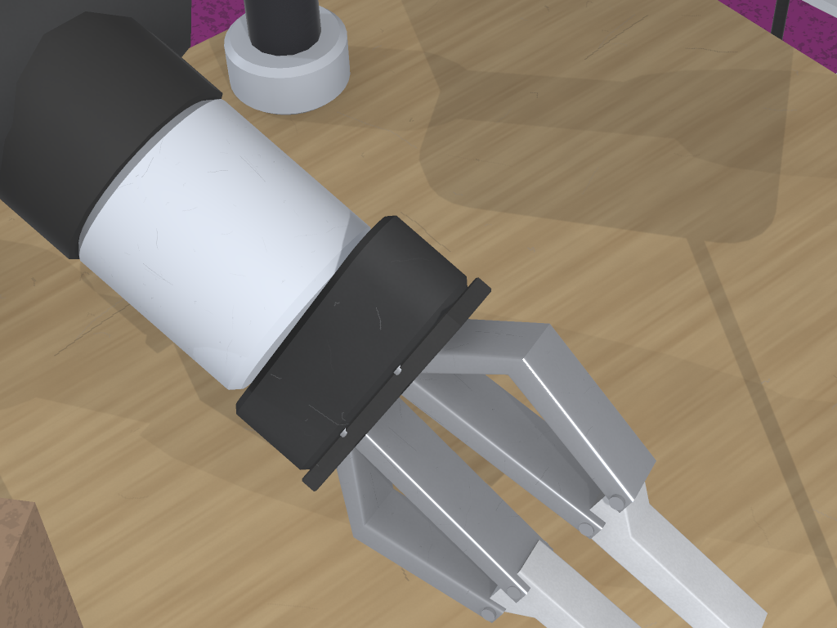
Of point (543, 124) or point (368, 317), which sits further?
point (543, 124)

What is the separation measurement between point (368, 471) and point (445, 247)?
0.35 metres

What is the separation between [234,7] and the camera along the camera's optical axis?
8.200 ft

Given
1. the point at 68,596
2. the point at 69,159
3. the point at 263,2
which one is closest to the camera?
the point at 69,159

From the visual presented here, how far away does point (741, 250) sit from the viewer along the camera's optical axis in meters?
0.79

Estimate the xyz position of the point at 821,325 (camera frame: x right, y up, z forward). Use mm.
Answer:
(205, -6, 757)

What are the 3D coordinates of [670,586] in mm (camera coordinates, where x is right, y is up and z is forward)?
(73, -79, 431)

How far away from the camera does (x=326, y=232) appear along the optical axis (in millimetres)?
430

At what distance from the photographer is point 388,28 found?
0.93m

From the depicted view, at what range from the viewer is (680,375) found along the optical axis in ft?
2.42

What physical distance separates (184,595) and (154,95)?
0.30 m

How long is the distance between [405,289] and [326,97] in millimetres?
476

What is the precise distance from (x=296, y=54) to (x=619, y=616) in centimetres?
48.6

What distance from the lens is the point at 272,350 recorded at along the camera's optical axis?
0.44m

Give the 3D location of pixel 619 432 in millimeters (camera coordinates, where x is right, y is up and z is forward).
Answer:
(58, -34, 428)

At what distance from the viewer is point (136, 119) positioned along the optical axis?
0.42 m

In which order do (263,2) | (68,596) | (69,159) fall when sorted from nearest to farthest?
(69,159) → (68,596) → (263,2)

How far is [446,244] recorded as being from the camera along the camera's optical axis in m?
0.80

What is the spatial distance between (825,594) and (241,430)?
0.926 feet

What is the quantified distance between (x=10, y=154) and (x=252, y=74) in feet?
1.45

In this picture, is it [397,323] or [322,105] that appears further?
[322,105]

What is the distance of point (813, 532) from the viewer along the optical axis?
67.4 centimetres
